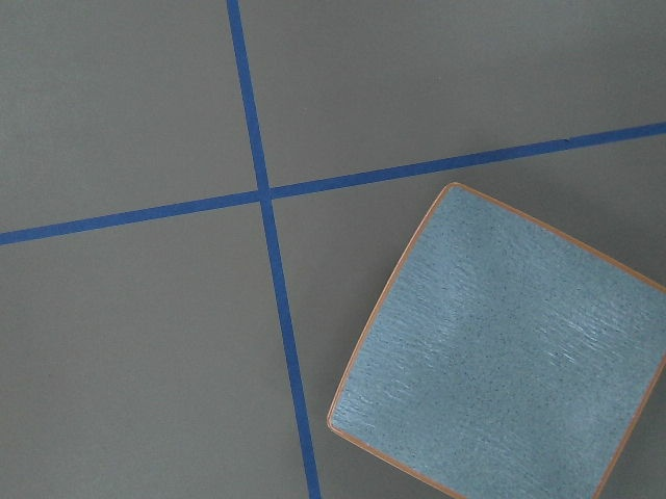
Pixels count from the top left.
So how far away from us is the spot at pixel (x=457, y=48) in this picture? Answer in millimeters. 429 mm
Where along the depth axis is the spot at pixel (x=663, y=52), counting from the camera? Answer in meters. 0.429 m
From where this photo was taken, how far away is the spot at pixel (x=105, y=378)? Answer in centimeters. 42.1 cm
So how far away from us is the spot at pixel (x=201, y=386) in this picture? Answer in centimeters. 42.1 cm
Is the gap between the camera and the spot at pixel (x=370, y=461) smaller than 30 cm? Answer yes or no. no
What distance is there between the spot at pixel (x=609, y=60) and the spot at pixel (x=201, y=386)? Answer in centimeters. 46.2 cm
